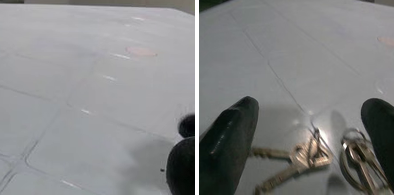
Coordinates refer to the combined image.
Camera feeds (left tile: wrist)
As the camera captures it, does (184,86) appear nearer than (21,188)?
No

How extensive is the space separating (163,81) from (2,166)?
285 millimetres

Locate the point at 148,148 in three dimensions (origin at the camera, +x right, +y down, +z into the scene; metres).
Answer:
(0.040, 0.042, 0.307)

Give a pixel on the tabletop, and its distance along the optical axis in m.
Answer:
(41, 109), 0.344 m

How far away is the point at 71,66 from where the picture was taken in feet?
1.57

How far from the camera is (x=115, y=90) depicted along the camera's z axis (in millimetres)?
426

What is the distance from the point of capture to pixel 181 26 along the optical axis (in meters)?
0.83

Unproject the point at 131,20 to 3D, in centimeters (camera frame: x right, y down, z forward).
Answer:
(7.0, -16.7, 82.7)

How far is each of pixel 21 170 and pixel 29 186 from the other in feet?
0.06

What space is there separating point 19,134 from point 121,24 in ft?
1.75

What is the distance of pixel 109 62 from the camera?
0.53m

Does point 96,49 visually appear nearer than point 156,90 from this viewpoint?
No

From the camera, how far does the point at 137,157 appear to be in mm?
292

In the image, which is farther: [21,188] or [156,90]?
[156,90]

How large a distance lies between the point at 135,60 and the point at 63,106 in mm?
219

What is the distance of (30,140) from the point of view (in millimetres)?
287

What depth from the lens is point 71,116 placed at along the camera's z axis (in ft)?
1.11

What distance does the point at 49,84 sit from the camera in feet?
1.34
